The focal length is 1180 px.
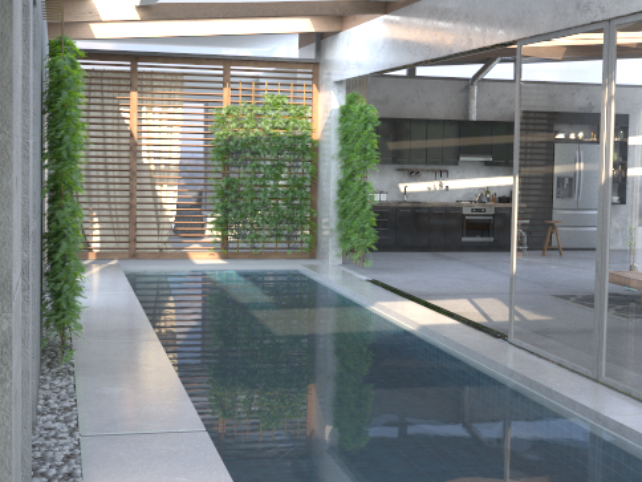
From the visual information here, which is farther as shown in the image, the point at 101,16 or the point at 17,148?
the point at 101,16

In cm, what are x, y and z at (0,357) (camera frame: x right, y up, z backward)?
(-86, -31, -321)

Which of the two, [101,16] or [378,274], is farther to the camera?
[378,274]

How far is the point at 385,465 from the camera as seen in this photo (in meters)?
6.66

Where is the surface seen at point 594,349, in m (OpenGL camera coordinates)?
(2.10, -0.83, -8.91)

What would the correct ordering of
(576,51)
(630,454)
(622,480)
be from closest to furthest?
(622,480)
(630,454)
(576,51)

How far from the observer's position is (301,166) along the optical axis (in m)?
18.3

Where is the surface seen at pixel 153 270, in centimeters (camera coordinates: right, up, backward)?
(-240, -42, -1706)

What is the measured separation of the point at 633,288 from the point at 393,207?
1180cm

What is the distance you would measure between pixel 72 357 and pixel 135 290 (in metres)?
5.84

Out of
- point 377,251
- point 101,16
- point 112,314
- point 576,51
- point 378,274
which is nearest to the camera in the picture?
point 576,51

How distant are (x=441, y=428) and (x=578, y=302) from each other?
2195mm

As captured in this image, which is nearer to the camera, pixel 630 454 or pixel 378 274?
pixel 630 454

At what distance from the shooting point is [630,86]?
8.36 m

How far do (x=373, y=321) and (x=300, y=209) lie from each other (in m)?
6.38

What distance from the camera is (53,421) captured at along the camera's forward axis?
7.29 metres

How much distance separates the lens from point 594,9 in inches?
350

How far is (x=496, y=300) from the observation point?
1370 centimetres

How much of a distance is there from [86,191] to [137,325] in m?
7.51

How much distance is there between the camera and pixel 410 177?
2069 cm

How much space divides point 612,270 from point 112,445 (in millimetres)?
3959

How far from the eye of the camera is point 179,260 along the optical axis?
1801 cm

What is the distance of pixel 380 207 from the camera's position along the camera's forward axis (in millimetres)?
19998
